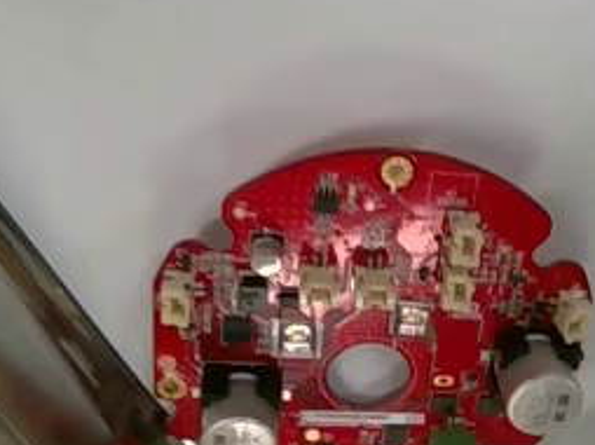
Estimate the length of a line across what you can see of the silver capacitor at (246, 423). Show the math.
Actual span ≈ 1.4 cm
Opposite edges: (204, 423), (277, 423)
Span in the image = 277 - 204 = 73 px
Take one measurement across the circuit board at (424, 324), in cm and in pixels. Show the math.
Actual span ≈ 8.8 cm
Opposite edges: (155, 324), (584, 324)
Span in the image = 584 - 155 = 429 px
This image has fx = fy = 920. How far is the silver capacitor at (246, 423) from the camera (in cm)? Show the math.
Distance from the camera = focal length * actual span / span in the image = 920 * 1.4 / 73 = 17.6 cm
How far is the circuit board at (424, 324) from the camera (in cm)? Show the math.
Distance from the camera = focal length * actual span / span in the image = 920 * 8.8 / 429 = 18.9 cm
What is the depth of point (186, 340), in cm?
19.0
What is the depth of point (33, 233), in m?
0.187
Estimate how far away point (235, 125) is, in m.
0.185
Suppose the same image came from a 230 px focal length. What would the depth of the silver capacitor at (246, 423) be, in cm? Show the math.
Distance from the camera = focal length * actual span / span in the image = 230 * 1.4 / 73 = 4.4 cm
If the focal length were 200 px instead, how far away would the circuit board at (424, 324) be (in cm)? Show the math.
Distance from the camera = focal length * actual span / span in the image = 200 * 8.8 / 429 = 4.1 cm
